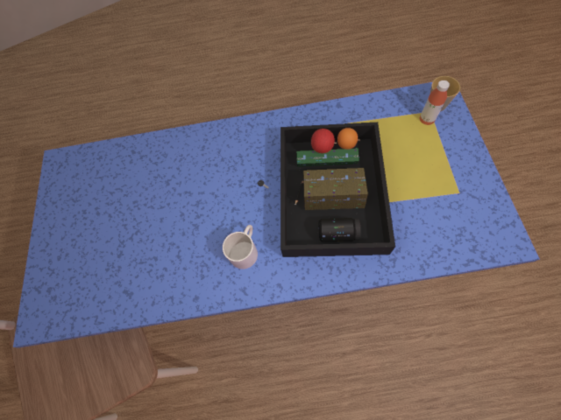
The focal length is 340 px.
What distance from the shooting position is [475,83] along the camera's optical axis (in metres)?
1.99

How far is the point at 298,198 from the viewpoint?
1022 millimetres

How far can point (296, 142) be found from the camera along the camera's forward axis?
1.12m

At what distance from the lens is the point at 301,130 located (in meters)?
1.07

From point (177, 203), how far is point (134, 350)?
0.50 metres

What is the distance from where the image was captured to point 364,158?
3.548ft

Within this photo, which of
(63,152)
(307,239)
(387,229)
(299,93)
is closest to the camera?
(387,229)

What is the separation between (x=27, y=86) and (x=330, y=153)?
2.32 m

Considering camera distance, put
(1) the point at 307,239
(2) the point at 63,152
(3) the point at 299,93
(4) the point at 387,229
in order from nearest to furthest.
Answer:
1. (4) the point at 387,229
2. (1) the point at 307,239
3. (2) the point at 63,152
4. (3) the point at 299,93

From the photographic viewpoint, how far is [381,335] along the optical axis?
1491mm

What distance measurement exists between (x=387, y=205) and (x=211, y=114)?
4.748 feet

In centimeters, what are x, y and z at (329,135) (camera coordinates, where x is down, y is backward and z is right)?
(-21.7, -98.9, 14.1)

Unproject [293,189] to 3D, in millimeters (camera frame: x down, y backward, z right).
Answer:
(-64, -1059, 39)

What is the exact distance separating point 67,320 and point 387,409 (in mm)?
1218

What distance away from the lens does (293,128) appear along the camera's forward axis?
1.06 m

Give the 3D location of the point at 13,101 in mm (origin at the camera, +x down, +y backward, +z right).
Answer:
(-711, -2242, -1753)

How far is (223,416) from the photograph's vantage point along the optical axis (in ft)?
4.65

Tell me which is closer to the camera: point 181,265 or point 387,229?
point 387,229

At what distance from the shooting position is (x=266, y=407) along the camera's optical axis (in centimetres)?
141.9

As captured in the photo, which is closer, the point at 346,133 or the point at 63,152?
the point at 346,133

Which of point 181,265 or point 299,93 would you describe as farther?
point 299,93

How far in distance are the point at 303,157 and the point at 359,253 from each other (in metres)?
0.34

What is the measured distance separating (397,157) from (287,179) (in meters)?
0.35
